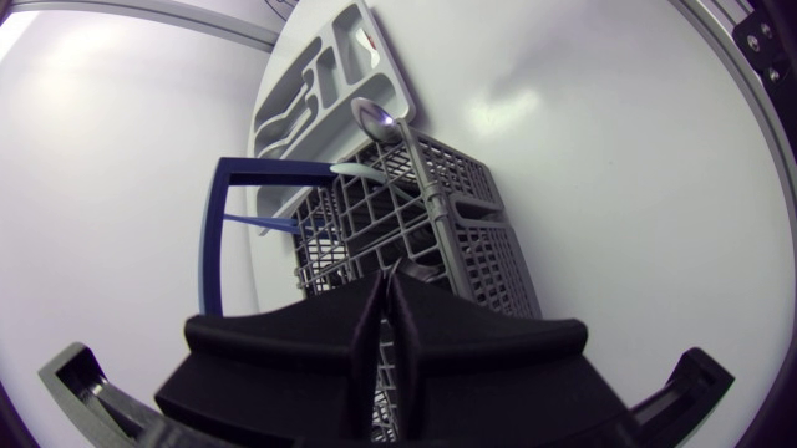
Query: To grasp the spoon, what opening width is needed? In inches, please. Return JSON.
Result: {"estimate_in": 0.7}
Query: What would the spoon measure tip to tip? In inches, please. Return JSON.
Result: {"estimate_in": 1.4}
Query: Can you tell how far the basket is from the camera? In inches, please. Return JSON.
Result: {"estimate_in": 7.1}
